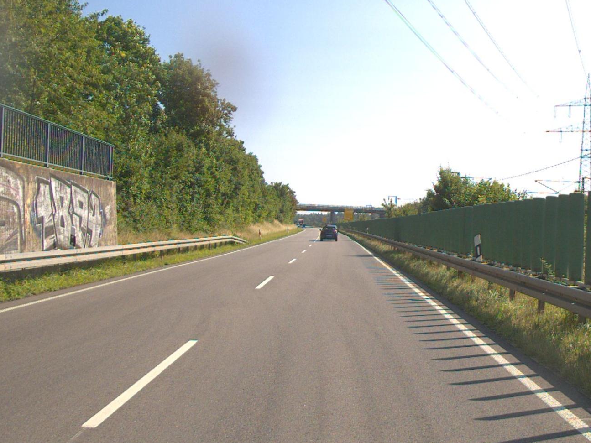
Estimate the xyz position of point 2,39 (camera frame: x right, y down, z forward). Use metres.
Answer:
(-8.38, -5.00, 21.95)

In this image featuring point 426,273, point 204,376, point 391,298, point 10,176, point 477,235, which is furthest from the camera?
point 426,273

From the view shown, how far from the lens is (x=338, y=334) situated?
10203mm

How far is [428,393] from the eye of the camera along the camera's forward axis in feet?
21.5

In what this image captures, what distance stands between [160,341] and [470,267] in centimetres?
907

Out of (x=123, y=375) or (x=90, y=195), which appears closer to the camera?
(x=123, y=375)

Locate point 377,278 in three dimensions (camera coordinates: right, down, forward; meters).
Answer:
(2.37, 1.55, 21.10)

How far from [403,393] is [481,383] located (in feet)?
3.13

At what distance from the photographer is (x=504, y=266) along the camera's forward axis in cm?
1497

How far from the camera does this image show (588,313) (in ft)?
28.3

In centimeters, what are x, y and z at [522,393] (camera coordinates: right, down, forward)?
(207, 151, 660)

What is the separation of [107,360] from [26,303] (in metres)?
6.41

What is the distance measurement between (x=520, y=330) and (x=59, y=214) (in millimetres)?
12915

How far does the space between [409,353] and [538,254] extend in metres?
4.44

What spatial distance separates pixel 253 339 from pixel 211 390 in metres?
3.02

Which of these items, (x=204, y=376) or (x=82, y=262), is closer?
(x=204, y=376)

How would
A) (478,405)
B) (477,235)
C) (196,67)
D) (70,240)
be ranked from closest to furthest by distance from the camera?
(478,405)
(477,235)
(70,240)
(196,67)

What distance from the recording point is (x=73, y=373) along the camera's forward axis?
299 inches

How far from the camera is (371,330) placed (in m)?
10.5

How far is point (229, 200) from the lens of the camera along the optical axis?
231ft

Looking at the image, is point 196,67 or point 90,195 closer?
point 90,195

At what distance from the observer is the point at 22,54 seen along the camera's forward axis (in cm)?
2364

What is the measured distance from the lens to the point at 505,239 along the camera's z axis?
14648mm
